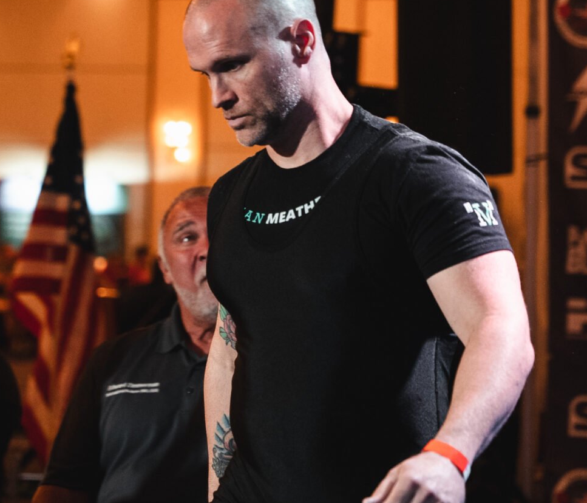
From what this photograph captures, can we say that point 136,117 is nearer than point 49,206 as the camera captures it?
No

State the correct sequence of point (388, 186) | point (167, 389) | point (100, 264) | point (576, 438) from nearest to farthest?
point (388, 186)
point (167, 389)
point (576, 438)
point (100, 264)

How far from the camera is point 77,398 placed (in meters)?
2.39

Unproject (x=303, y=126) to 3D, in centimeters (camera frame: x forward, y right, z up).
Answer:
(154, 2, 20)

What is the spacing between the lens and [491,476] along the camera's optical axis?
485 cm

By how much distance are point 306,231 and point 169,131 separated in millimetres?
11521

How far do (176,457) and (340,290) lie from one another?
3.39 feet

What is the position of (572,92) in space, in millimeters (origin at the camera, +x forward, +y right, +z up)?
(4129, 1208, 690)

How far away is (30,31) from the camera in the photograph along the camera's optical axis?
13.0 meters

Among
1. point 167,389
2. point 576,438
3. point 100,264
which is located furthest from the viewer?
point 100,264

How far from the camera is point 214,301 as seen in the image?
2463 mm

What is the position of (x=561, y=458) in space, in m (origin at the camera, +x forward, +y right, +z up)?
(4.18, 1.17, -0.90)

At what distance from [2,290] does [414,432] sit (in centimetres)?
908

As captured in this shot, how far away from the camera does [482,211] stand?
1.33 meters

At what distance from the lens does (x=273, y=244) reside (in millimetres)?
1496

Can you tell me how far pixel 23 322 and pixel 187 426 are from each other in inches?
88.7

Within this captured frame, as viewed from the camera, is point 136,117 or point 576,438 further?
point 136,117

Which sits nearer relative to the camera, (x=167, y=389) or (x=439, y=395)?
(x=439, y=395)

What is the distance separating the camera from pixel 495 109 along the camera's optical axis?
3.19 meters

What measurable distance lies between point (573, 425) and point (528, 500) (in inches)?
15.0

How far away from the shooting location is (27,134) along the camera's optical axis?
13.1m

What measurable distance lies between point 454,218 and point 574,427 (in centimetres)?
313

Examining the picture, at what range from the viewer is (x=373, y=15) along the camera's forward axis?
40.6 ft
